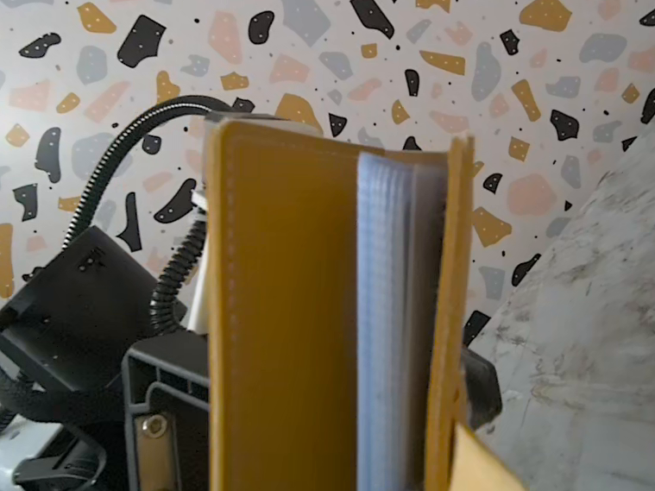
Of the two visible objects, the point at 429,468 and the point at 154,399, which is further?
the point at 154,399

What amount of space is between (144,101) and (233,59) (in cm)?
10.6

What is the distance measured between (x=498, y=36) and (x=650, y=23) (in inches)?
7.64

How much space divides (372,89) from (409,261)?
610 millimetres

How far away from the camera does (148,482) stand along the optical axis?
0.198m

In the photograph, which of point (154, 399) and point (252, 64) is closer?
point (154, 399)

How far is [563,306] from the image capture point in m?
0.527

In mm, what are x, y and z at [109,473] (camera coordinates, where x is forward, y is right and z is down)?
(315, -99, 100)

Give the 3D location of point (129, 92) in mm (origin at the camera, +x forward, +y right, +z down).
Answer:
(690, -212, -162)

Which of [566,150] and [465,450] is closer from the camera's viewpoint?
[465,450]

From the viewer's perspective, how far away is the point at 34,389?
0.297 m

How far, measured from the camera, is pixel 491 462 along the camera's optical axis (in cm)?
8.4

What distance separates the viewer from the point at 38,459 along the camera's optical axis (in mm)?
358

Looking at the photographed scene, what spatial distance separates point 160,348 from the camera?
0.664 ft

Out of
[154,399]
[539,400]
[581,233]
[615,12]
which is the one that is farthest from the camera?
[615,12]

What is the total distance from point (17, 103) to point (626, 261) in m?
0.651

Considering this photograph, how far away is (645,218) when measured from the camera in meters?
0.492

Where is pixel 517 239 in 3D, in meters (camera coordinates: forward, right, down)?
(0.698, 0.240, -0.007)

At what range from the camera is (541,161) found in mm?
678

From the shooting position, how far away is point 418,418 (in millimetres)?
94

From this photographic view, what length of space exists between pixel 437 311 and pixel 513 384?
470 millimetres

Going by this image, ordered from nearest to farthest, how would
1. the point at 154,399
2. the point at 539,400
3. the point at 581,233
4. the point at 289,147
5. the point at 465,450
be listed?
the point at 465,450, the point at 289,147, the point at 154,399, the point at 539,400, the point at 581,233

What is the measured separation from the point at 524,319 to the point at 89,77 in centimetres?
53.1
